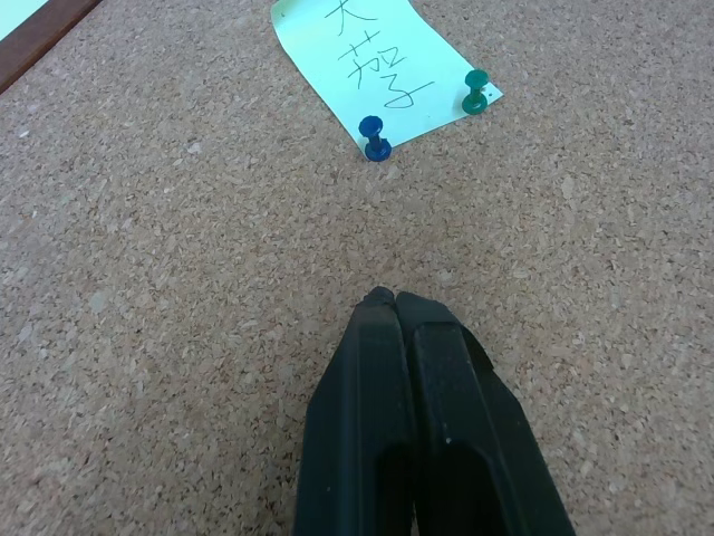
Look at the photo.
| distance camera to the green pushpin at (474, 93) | 134 millimetres |
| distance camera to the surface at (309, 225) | 119 millimetres |
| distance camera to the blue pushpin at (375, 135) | 122 millimetres |
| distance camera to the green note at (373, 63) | 151 millimetres |
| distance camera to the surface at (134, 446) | 93 millimetres |
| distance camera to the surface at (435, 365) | 64 millimetres |
